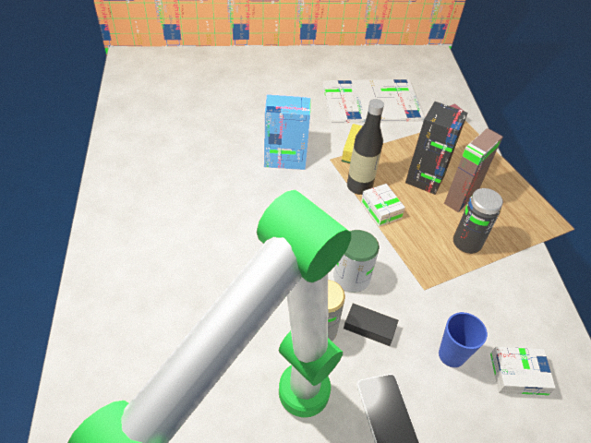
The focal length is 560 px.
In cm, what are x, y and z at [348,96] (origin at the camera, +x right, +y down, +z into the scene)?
(13.9, -32.8, 145.8)

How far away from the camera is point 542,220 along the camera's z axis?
4.026 ft

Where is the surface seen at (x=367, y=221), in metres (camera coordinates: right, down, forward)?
(0.156, -0.001, 1.199)

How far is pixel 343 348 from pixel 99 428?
0.58 m

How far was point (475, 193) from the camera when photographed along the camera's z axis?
42.22 inches

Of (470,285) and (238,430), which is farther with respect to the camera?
(470,285)

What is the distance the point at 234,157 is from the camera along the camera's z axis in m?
1.30

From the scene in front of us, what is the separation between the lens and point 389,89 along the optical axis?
148.6 cm

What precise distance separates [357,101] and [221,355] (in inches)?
41.78

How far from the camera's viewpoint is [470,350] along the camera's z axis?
0.92 meters

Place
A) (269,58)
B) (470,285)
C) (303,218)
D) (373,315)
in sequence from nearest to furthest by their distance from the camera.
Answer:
1. (303,218)
2. (373,315)
3. (470,285)
4. (269,58)

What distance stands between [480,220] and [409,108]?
0.47 meters

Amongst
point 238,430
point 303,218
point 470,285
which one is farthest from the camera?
point 470,285

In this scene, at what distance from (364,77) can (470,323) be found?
82.0 centimetres

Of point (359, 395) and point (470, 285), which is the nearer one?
point (359, 395)

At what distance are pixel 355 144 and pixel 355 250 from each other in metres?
0.26

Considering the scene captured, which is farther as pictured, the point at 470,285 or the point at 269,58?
the point at 269,58

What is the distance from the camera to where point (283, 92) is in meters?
1.47

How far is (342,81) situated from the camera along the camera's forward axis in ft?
4.91

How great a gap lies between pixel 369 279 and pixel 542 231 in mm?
427

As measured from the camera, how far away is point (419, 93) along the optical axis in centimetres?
150.2

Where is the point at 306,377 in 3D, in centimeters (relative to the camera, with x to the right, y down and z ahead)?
(1.5, 22.4, 80.2)

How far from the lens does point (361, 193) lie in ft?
4.07
